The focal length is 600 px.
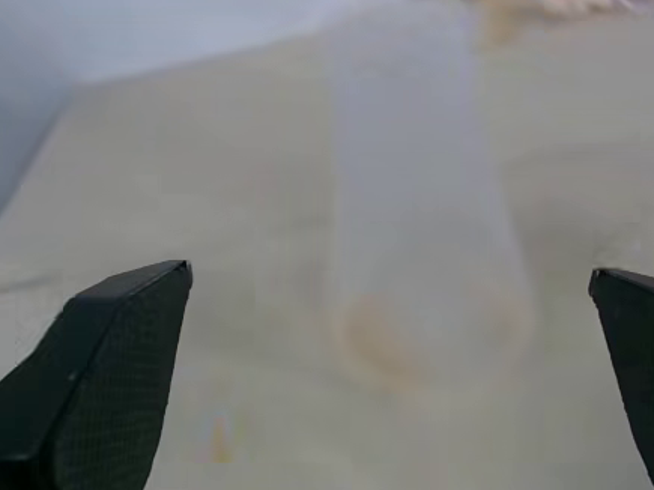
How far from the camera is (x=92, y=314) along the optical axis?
0.073 m

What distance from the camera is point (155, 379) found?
8.4 centimetres

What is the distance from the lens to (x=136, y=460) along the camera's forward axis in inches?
3.03

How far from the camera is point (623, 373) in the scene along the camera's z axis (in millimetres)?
91

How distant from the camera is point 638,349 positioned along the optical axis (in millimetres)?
86

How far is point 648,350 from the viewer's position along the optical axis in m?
0.082

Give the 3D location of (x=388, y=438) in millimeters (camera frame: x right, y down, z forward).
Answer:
(21, 64, 195)

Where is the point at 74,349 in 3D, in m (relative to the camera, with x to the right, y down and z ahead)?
(-0.028, 0.012, 0.067)

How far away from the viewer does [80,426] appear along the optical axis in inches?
2.47

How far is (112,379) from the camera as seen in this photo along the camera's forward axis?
7.0cm

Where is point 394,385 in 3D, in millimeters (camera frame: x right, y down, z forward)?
(25, 51, 214)

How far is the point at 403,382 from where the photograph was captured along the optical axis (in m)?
0.214
